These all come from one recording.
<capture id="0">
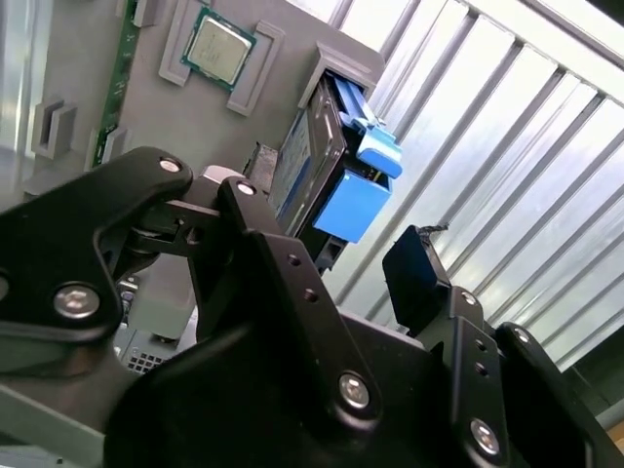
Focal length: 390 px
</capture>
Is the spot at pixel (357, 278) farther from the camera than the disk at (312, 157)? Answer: Yes.
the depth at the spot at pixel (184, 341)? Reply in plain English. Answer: Along the camera's viewing axis, the spot at pixel (184, 341) is 351 mm out.
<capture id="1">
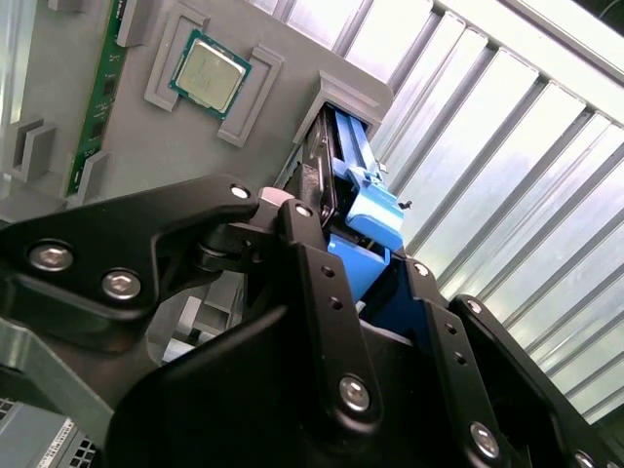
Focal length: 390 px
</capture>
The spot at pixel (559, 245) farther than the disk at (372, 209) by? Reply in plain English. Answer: The distance from the camera to the spot at pixel (559, 245) exceeds that to the disk at (372, 209) by 183 mm.
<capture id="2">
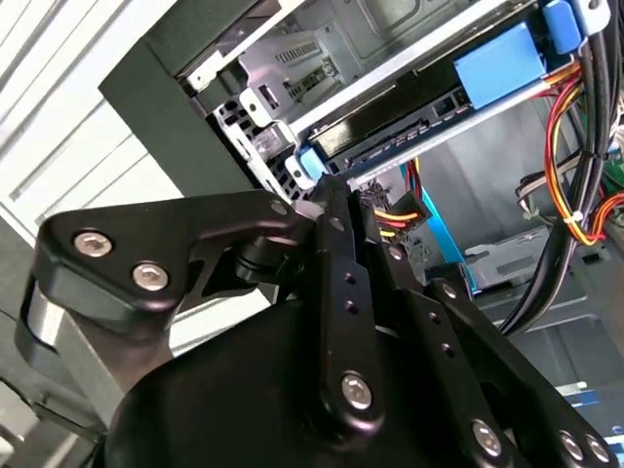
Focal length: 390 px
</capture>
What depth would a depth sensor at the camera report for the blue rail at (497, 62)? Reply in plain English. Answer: Measured from the camera, the blue rail at (497, 62) is 141 mm away.
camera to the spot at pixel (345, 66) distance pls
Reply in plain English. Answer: The range from the camera to the spot at pixel (345, 66) is 298 mm.
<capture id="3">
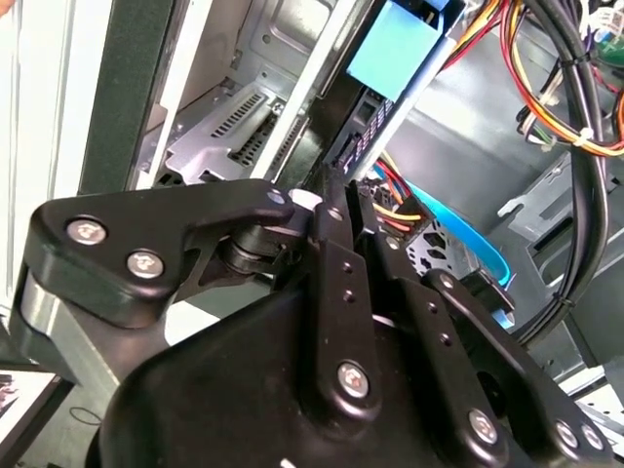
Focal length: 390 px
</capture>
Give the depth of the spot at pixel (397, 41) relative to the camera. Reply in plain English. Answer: Along the camera's viewing axis, the spot at pixel (397, 41) is 128 mm out.
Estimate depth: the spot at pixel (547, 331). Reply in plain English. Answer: The spot at pixel (547, 331) sits 204 mm from the camera.
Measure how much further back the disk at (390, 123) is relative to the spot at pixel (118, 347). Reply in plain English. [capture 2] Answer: The additional distance from the camera to the disk at (390, 123), beyond the spot at pixel (118, 347), is 96 mm.
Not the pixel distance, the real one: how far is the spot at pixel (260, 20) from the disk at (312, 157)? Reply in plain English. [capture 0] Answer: The Euclidean distance from the spot at pixel (260, 20) to the disk at (312, 157) measures 126 mm.
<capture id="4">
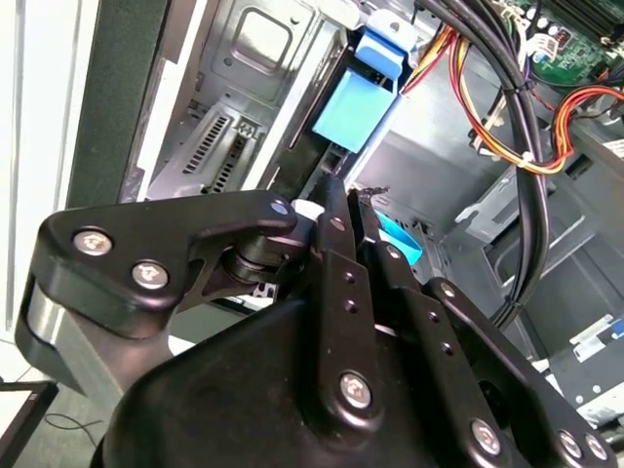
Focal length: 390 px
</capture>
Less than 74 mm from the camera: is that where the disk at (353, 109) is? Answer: No.
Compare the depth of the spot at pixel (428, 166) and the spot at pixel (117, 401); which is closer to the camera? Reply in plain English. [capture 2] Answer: Of the spot at pixel (428, 166) and the spot at pixel (117, 401), nearest the camera position is the spot at pixel (117, 401).
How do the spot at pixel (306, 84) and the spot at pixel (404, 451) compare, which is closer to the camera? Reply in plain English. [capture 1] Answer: Of the spot at pixel (306, 84) and the spot at pixel (404, 451), the shallower in depth is the spot at pixel (404, 451).
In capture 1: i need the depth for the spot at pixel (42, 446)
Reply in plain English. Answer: From the lens, the spot at pixel (42, 446) is about 237 mm away.
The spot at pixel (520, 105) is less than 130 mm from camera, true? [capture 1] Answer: No.
